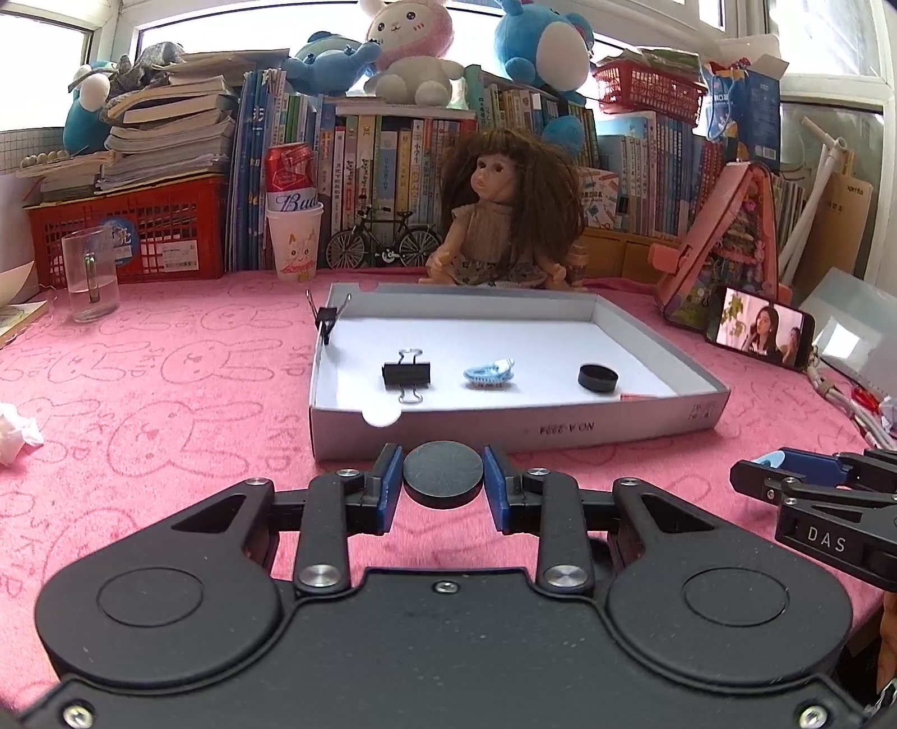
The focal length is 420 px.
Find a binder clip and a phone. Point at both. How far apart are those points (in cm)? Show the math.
Binder clip: pixel (406, 375), depth ≈ 29.4 cm
Phone: pixel (752, 325), depth ≈ 43.4 cm
Offset in the image plane ≈ 42.5 cm
Depth offset = 43.4 - 29.4 = 14.0 cm
Straight-line distance = sqrt(offset in the image plane^2 + depth offset^2) = sqrt(42.5^2 + 14.0^2) = 44.7 cm
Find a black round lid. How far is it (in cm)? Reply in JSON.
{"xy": [443, 471], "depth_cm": 14.3}
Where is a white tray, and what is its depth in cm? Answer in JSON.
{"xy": [549, 332], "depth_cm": 42.3}
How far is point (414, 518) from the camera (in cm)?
19.1
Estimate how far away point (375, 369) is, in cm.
31.5
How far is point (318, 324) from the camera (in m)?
0.31
